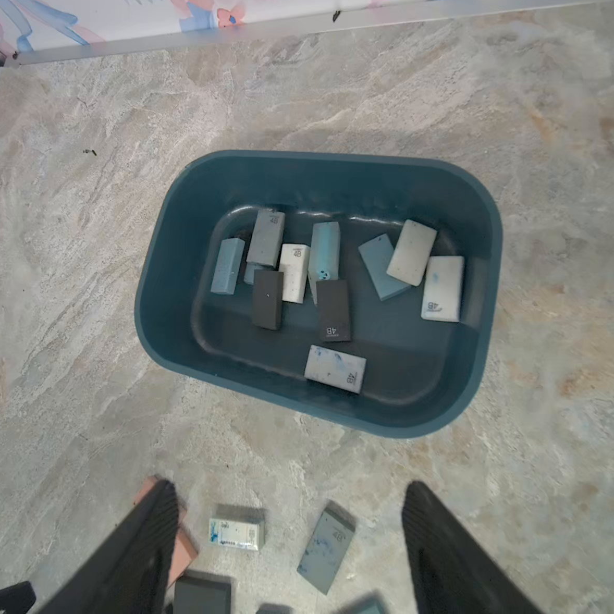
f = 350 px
Estimate the left/right move needed to align the gripper with the storage box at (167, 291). Report lengths in centimeters.
Answer: 10.7 cm to the left
how much further forward from fingertips to the storage box
Report lengths in centimeters.
Answer: 20.3 cm
